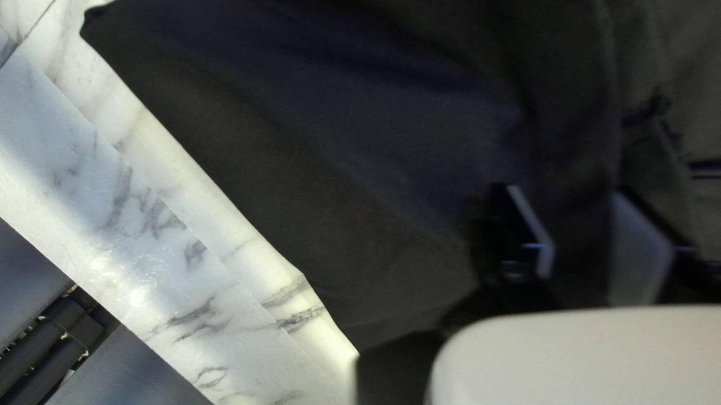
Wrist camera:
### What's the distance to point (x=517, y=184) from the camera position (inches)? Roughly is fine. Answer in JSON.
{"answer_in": 6}

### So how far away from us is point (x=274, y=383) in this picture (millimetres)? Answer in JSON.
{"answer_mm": 350}

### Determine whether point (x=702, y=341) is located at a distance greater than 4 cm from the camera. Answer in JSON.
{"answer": true}

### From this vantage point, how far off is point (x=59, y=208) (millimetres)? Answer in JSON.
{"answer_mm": 296}

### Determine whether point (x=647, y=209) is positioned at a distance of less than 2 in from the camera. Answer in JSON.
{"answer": false}

